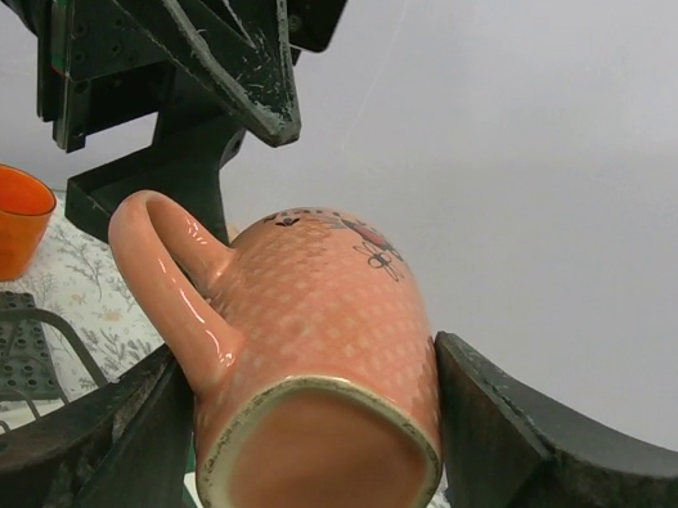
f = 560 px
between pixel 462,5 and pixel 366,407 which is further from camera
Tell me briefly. Looks like pixel 462,5.
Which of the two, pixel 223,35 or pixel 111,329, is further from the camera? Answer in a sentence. My answer is pixel 111,329.
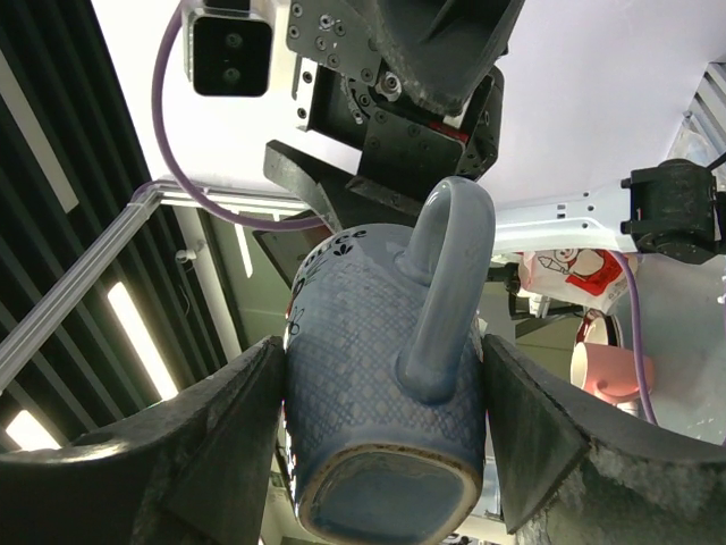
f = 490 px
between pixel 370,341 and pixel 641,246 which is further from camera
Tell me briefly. Looks like pixel 641,246.
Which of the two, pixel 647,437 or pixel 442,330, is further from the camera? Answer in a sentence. My answer is pixel 442,330.
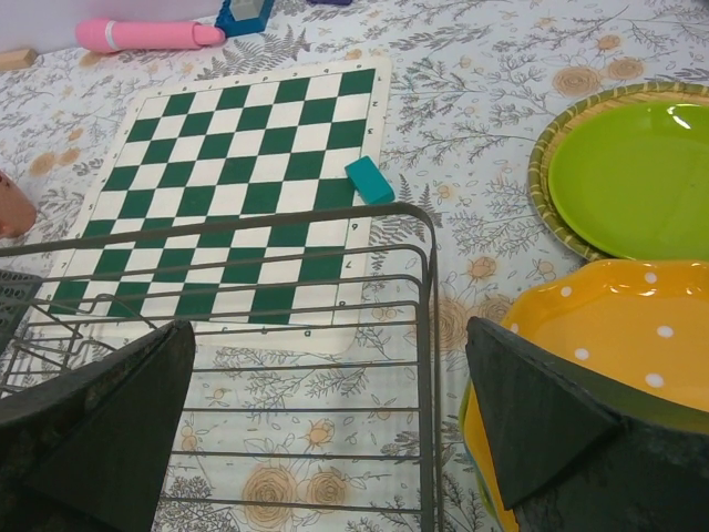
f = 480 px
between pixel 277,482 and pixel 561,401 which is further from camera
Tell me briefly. Looks like pixel 277,482.
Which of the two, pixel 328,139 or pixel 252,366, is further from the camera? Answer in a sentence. My answer is pixel 328,139.
